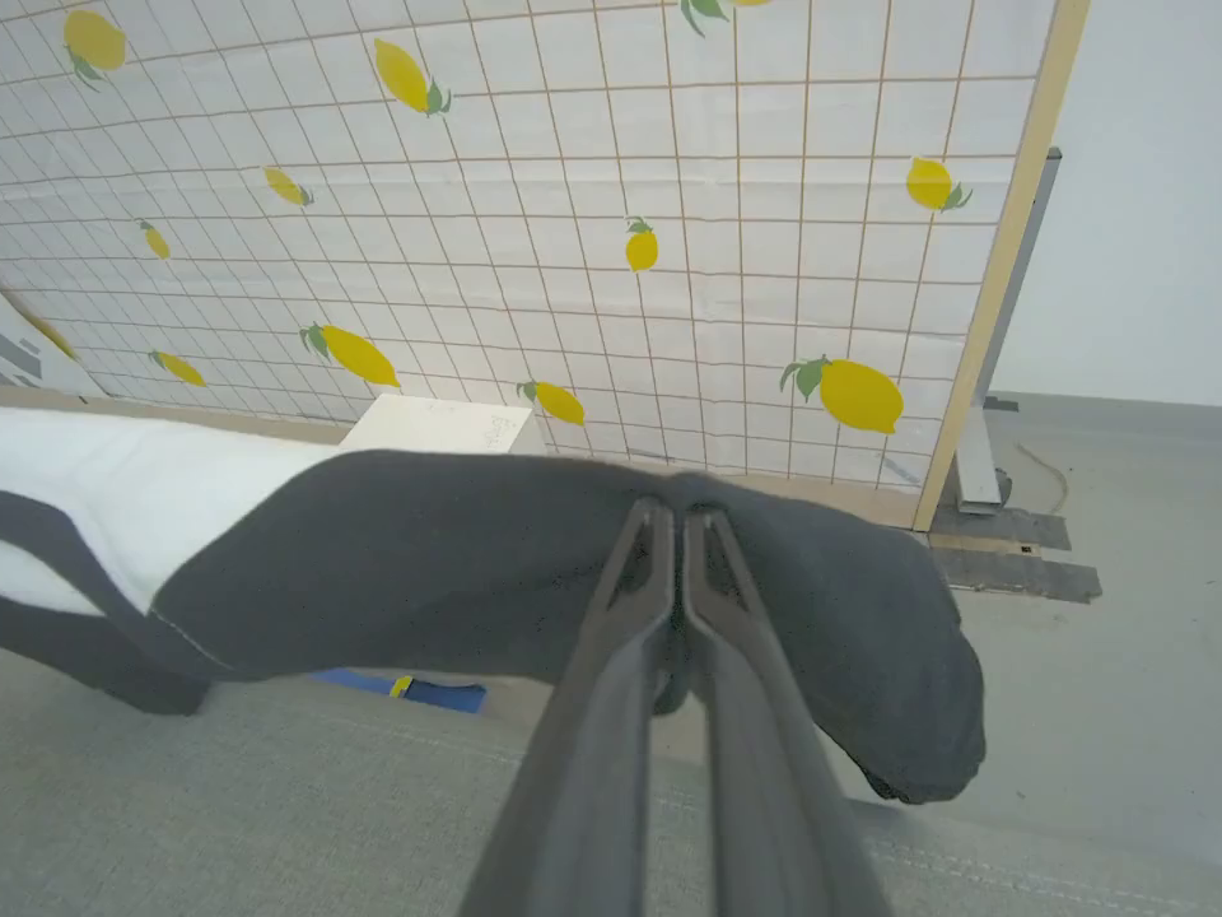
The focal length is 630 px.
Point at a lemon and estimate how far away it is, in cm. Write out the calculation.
Pixel: (861, 392)
Opposite edges: (792, 363), (899, 416)
Size in the image = √((899 - 792)² + (416 - 363)²) = 119 px
Actual size ≈ 12.0 cm
Depth = focal length · actual size / size in the image = 630 · 12.0 / 119 = 63.5 cm
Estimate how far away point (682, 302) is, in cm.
59.4
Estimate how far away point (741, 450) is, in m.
0.717
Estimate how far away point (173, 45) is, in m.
0.529
